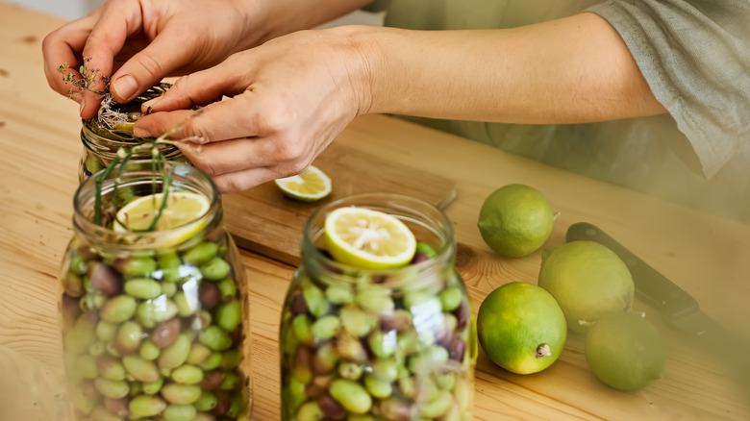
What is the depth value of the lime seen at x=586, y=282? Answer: about 0.722 m
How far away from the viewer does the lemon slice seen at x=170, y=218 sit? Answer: about 0.603 m
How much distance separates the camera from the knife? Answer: about 0.755 m
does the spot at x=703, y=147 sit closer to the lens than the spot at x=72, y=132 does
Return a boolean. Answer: true
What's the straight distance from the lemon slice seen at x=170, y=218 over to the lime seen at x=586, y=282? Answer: about 0.274 m
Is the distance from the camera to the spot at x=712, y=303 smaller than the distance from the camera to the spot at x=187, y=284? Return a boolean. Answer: false
